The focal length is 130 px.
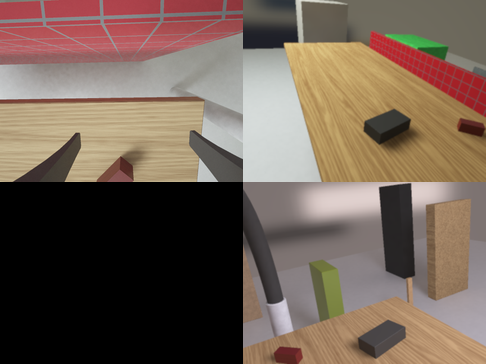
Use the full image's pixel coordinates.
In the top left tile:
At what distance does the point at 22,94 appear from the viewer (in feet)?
3.971

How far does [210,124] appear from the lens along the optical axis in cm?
120.1

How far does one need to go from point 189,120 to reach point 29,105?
11.40 inches

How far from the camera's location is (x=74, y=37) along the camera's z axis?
168 mm

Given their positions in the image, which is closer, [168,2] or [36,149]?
[168,2]

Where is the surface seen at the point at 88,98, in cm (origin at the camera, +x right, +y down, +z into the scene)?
(-6.4, 1.5, 26.0)

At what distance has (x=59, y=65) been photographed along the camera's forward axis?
3.769ft

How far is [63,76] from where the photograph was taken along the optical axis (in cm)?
116.6

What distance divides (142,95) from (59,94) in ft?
2.460

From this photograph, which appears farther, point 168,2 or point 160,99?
point 160,99

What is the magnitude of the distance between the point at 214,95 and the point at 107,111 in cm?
123.3

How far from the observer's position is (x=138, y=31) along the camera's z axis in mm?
147

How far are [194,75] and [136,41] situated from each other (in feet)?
3.581

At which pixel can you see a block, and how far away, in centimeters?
(118, 172), 22.1 centimeters

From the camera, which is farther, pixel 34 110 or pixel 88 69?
pixel 88 69

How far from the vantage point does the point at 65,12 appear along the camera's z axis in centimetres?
11.6

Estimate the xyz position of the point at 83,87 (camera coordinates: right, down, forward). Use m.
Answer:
(-0.335, -0.029, 1.179)

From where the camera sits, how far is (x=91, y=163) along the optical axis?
10.18 inches
